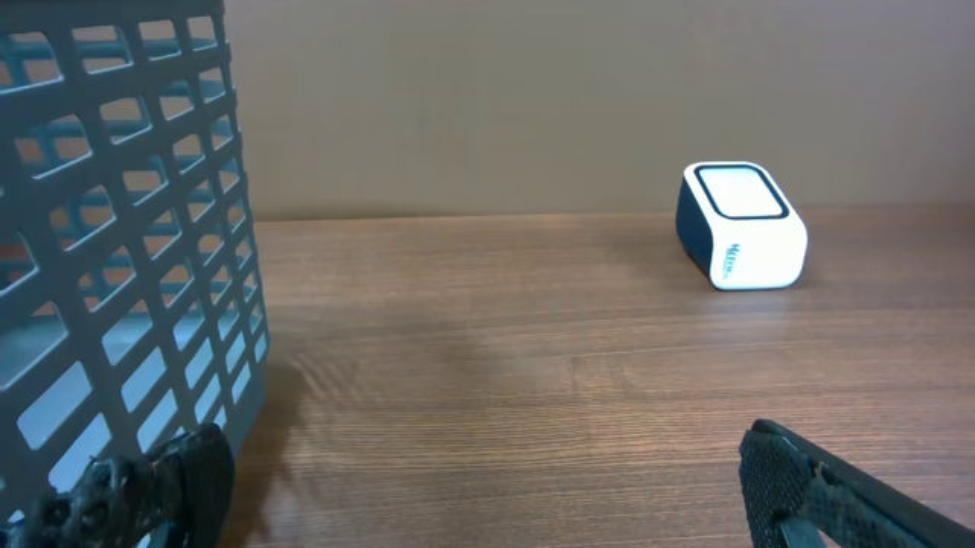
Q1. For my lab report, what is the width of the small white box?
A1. 0.117 meters

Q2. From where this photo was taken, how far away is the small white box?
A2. 0.439 meters

